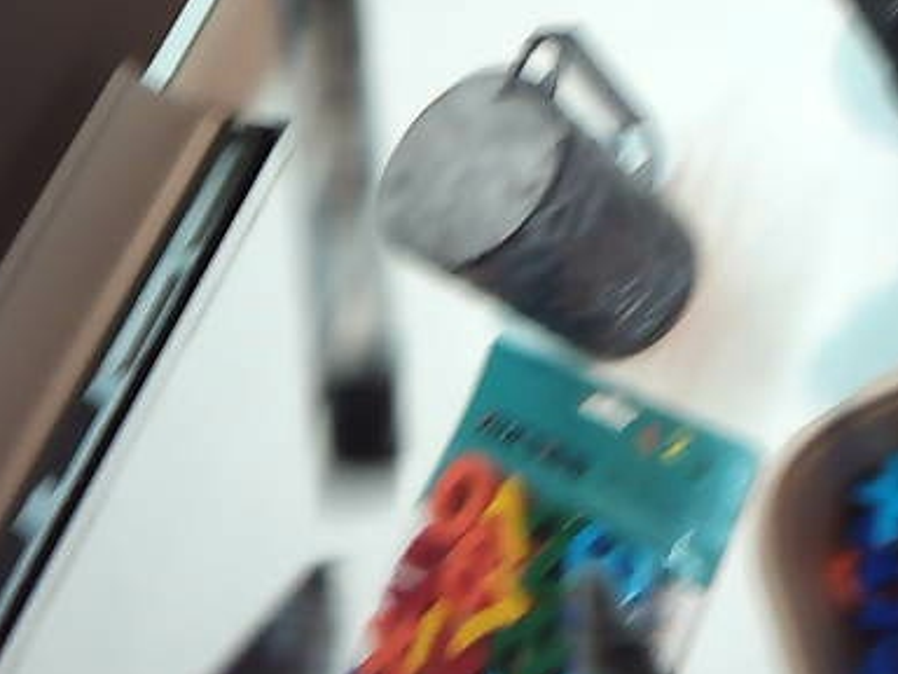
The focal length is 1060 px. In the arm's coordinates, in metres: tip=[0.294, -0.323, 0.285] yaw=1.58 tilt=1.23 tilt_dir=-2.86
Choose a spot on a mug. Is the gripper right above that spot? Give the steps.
Mug: pixel (529, 207)
Spot straight below the gripper: right of the image
Error right in the image ~ -0.104 m
Error up in the image ~ 0.164 m
Image right, in the arm's axes = (cos(yaw), sin(yaw)) = (cos(1.58), sin(1.58)) = (-0.009, 1.000)
Image up, in the arm's axes = (-sin(yaw), cos(yaw)) = (-1.000, -0.009)
Move = error right * image right + error up * image up = -0.104 * (-0.009, 1.000) + 0.164 * (-1.000, -0.009) = (-0.163, -0.105) m
New position = tip + move = (0.294, -0.323) + (-0.163, -0.105) = (0.131, -0.428) m
Length of the move = sqrt((-0.163)**2 + (-0.105)**2) = 0.194 m
Lined up (within 0.02 m)? 0.194 >= 0.02, so no
